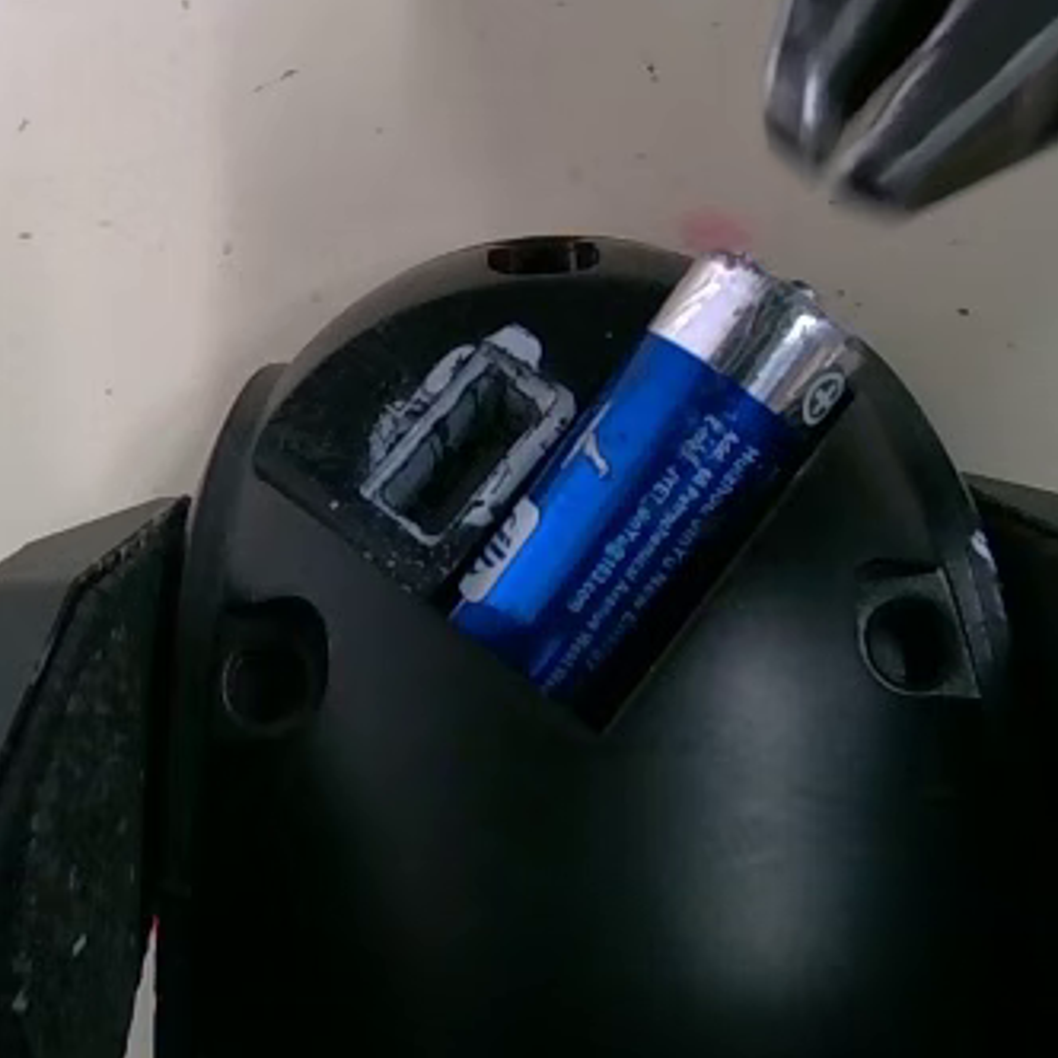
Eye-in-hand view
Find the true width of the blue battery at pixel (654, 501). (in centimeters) 1.2
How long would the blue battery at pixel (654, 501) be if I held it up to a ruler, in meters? 0.031
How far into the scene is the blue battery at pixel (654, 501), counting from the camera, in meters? 0.081
